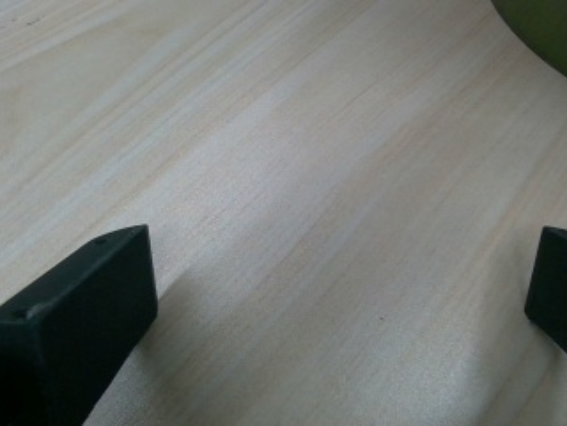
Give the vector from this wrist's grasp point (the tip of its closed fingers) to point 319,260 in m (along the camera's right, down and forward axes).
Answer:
(-0.007, 0.005, -0.008)

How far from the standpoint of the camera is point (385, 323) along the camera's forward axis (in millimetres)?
96

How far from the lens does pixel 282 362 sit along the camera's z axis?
0.09 m

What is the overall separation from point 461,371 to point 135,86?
133mm

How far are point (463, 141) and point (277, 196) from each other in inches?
2.44

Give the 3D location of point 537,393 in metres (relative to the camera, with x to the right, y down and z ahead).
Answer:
(0.060, 0.043, 0.087)

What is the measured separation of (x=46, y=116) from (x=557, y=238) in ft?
0.49

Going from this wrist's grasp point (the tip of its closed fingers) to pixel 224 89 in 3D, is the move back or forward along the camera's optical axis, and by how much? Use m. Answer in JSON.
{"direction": "forward", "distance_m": 0.021}

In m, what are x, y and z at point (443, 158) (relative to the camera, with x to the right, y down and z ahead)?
(0.050, -0.017, 0.117)

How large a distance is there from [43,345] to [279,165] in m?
0.08

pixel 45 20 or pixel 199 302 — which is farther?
pixel 45 20

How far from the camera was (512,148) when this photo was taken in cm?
11.7

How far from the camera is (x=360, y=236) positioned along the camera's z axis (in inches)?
4.21

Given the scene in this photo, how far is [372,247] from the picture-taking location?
10.5cm

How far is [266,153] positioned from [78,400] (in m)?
0.08

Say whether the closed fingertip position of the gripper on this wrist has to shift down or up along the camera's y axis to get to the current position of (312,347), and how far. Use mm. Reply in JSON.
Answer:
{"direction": "down", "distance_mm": 26}

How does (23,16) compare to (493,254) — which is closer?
(493,254)

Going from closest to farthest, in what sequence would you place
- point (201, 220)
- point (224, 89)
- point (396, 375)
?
1. point (396, 375)
2. point (201, 220)
3. point (224, 89)

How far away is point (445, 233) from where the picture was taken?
0.347 ft

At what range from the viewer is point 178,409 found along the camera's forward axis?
91 millimetres

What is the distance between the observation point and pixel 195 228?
0.11 meters

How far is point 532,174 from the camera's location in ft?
0.37

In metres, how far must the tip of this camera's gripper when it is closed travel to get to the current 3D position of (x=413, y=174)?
0.03

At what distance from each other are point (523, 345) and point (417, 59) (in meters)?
0.10

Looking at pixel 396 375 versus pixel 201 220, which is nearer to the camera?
pixel 396 375

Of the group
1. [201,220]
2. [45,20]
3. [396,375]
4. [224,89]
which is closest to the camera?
[396,375]

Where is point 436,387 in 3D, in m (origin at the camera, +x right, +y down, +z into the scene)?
(0.036, 0.041, 0.089)
